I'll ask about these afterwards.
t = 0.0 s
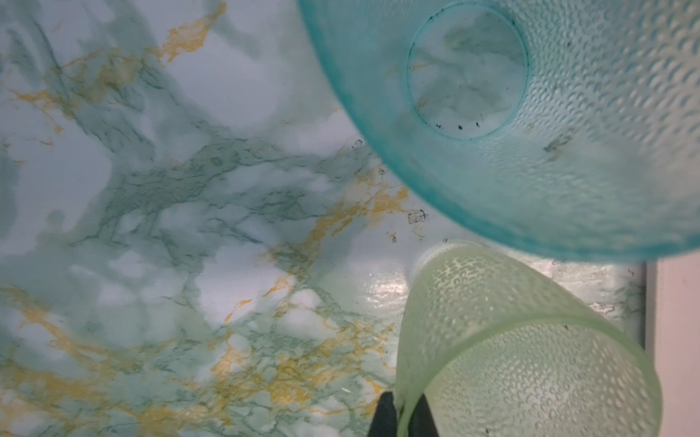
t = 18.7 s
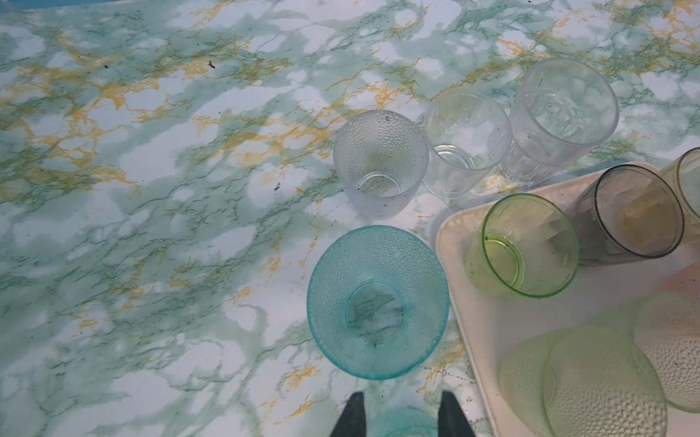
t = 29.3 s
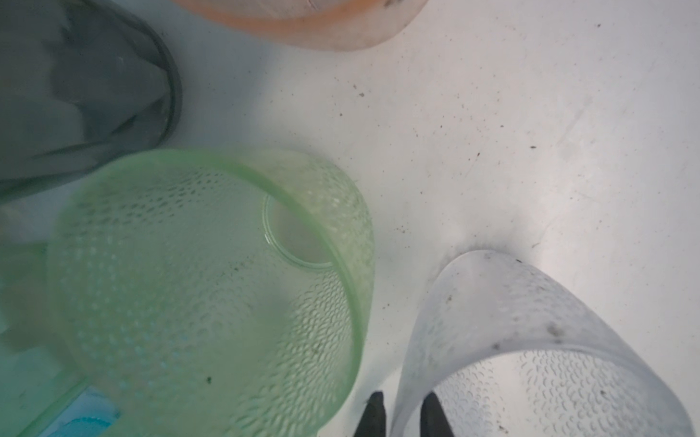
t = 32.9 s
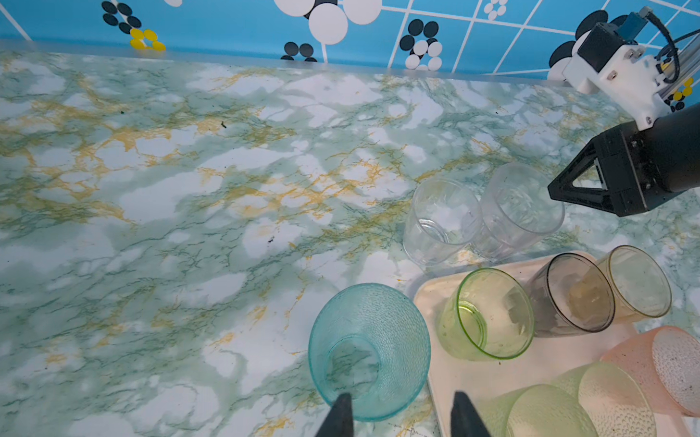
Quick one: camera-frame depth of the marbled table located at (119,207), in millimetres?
359

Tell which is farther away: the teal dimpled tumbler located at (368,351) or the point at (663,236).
point at (663,236)

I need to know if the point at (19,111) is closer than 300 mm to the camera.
no

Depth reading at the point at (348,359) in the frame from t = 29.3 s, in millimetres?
78

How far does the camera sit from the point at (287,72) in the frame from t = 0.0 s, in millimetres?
152

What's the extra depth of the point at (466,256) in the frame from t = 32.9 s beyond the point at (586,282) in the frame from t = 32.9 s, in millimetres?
71

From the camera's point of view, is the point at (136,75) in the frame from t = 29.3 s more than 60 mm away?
yes

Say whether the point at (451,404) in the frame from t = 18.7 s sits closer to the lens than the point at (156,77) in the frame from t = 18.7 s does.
yes

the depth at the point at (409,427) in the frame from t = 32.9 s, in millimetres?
286

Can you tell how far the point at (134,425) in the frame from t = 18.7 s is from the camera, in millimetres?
274

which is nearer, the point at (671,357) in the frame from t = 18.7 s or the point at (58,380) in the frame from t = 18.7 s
point at (671,357) in the frame from t = 18.7 s

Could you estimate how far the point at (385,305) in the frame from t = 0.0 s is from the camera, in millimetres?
168

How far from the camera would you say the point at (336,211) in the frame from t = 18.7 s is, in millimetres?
320

